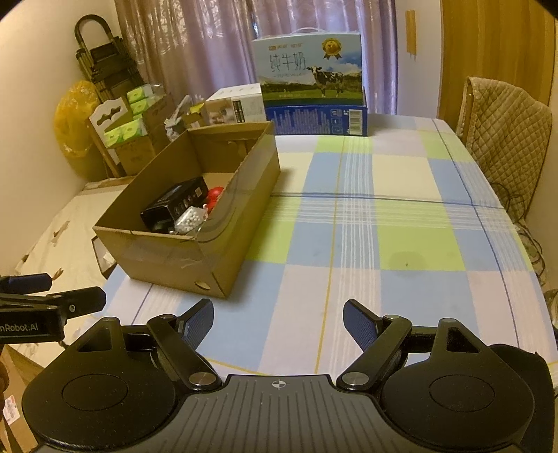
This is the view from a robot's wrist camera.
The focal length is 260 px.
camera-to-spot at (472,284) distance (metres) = 0.32
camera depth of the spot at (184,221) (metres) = 0.42
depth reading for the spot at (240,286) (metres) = 0.38
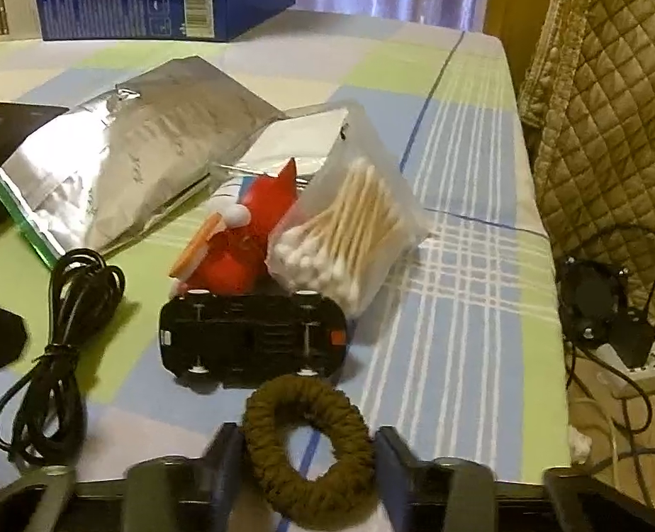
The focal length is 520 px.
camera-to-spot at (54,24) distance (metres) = 0.57
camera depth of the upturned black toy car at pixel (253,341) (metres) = 0.18
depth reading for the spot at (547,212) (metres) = 0.65
